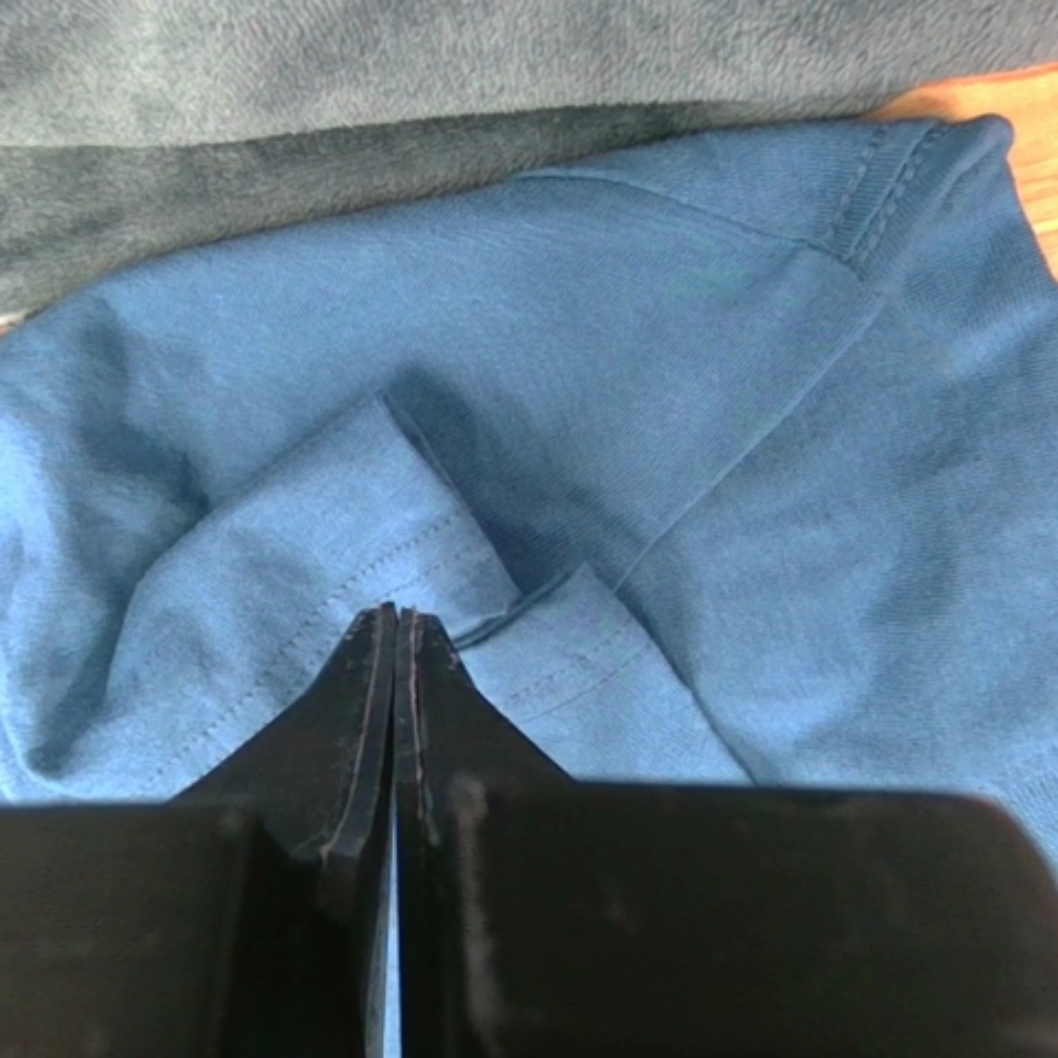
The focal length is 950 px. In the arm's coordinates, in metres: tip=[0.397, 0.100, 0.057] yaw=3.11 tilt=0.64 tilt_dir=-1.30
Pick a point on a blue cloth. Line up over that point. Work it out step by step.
Blue cloth: pixel (662, 406)
Spot straight below the gripper: (413, 595)
Offset right in the picture ≈ 0.040 m
Offset up in the picture ≈ 0.032 m
Picture right, in the arm's axes = (cos(yaw), sin(yaw)) = (cos(3.11), sin(3.11)) = (-1.000, 0.032)
Picture up, in the arm's axes = (-sin(yaw), cos(yaw)) = (-0.032, -1.000)
Move = offset right · picture right + offset up · picture up = 0.040 · (-1.000, 0.032) + 0.032 · (-0.032, -1.000) = (-0.041, -0.031) m
New position = tip + move = (0.397, 0.100) + (-0.041, -0.031) = (0.356, 0.069) m
Length of the move = √((-0.041)² + (-0.031)²) = 0.051 m
Lined up before the move (within 0.02 m)? 0.051 ≥ 0.02, so no
